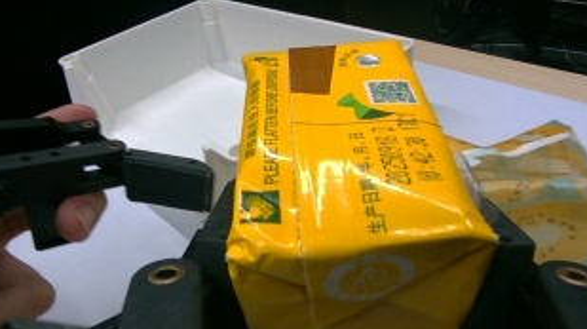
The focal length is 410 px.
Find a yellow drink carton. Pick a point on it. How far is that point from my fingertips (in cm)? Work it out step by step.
Where the fingertips would meet: pixel (343, 202), depth: about 11.2 cm
Yellow drink carton: pixel (350, 227), depth: about 6.5 cm
Ahead = object depth - fingertip depth = 6.5 - 11.2 = -4.7 cm
Right of the fingertips: about -0.3 cm
Down from the fingertips: about 0.1 cm
Distance = sqrt(ahead^2 + right^2 + down^2) = sqrt((-4.7)^2 + (-0.3)^2 + 0.1^2) = 4.7 cm
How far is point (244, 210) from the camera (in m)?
0.069
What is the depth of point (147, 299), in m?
0.061
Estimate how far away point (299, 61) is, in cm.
9.9
